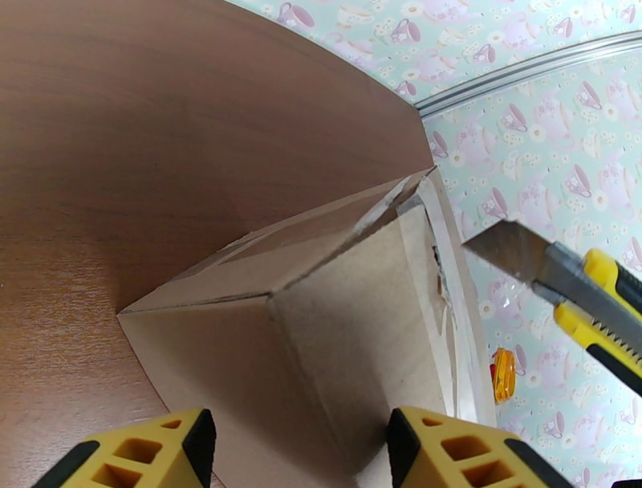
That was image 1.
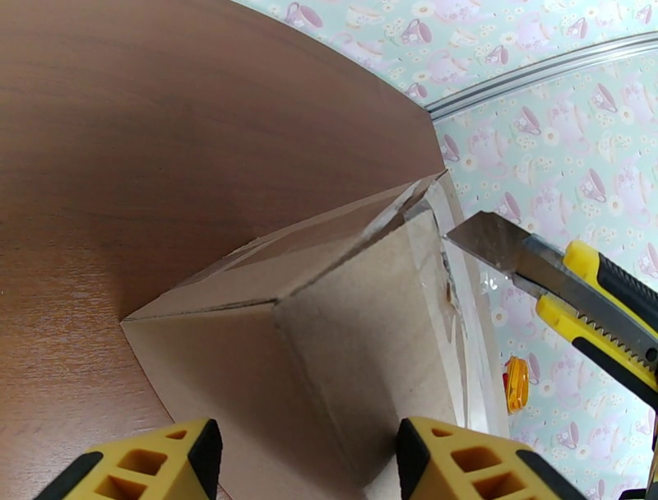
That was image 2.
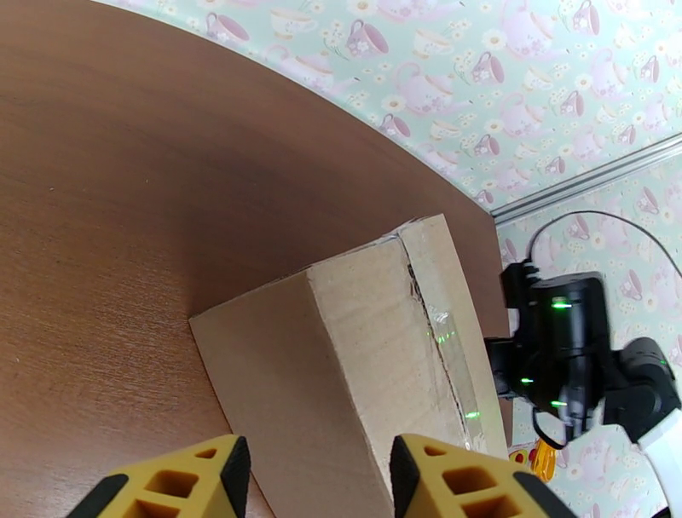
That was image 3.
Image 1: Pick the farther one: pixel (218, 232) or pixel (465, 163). Pixel (465, 163)
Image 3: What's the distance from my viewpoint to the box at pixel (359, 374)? 154 millimeters
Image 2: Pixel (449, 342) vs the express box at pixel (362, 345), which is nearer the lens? The express box at pixel (362, 345)
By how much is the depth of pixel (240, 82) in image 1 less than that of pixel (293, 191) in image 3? 80 millimeters
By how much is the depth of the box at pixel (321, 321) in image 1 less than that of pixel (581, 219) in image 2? 413 millimeters
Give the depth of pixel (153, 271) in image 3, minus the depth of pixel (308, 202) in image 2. -66 millimeters
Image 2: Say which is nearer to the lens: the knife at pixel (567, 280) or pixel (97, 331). The knife at pixel (567, 280)
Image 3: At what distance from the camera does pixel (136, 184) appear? 268 millimeters
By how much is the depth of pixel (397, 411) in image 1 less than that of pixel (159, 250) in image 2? 134 millimeters
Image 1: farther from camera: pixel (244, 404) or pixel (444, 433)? Pixel (244, 404)
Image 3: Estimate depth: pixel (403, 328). 177 millimeters
